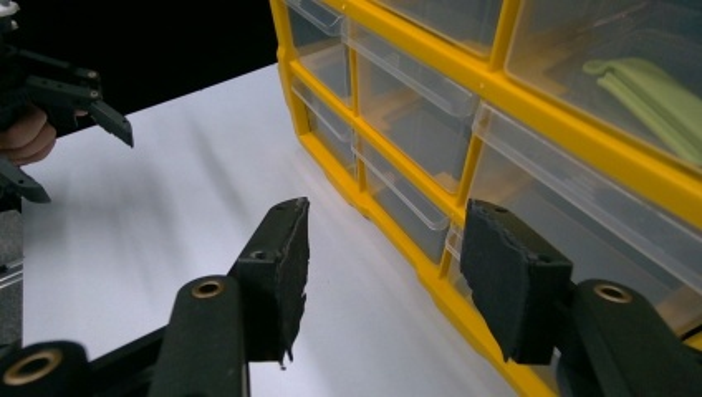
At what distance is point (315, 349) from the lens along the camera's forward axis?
300 millimetres

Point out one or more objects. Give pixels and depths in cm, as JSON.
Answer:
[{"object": "drawer fronts", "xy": [414, 141], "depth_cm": 25.1}]

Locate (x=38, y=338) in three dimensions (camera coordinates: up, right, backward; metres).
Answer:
(-0.126, -0.279, -0.320)

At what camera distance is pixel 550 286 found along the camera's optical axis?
70 mm

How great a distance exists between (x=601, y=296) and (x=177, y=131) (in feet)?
1.762

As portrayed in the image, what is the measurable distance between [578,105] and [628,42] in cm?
2.5

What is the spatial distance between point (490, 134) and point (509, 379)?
0.194 m

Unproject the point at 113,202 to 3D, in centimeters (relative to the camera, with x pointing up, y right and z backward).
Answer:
(-0.5, -28.0, -42.2)

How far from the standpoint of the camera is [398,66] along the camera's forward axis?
0.684 feet

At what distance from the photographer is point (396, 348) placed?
29.6cm

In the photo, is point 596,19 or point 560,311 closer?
point 560,311

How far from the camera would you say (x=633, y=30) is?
0.115m

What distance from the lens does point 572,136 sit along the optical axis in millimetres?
139

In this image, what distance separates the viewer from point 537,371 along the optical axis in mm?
250

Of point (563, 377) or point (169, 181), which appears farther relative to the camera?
point (169, 181)

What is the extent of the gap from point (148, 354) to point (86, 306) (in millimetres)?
357

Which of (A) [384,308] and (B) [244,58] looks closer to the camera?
(A) [384,308]

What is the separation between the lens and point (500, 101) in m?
0.161
